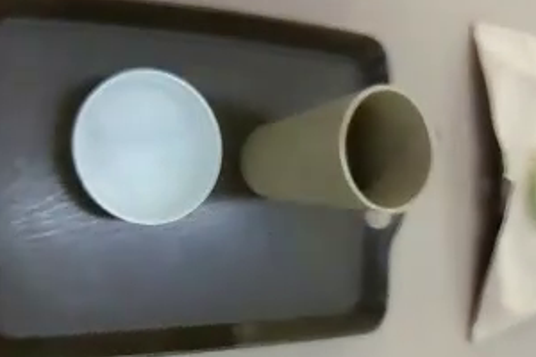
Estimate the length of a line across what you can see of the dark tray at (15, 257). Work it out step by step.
Physical span ≈ 30.8 cm
Edge pixels: (174, 6), (174, 352)
Span in the image = 352 − 6 = 346 px
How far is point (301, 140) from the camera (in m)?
0.48
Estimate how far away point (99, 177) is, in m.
0.51
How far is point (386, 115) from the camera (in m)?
0.48
